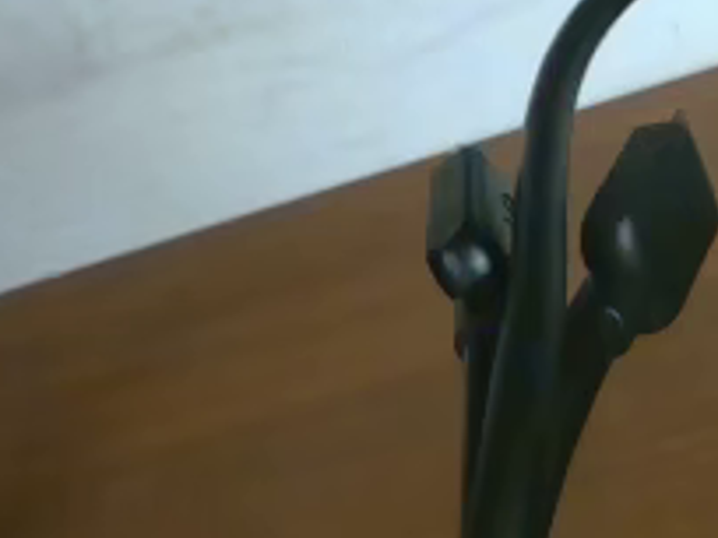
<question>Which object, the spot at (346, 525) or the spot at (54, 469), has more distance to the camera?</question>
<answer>The spot at (54, 469)</answer>
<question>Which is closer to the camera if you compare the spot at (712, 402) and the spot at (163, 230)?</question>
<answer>The spot at (712, 402)</answer>
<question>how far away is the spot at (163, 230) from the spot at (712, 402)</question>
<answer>347 millimetres</answer>
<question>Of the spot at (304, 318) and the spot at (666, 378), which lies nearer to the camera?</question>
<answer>The spot at (666, 378)</answer>
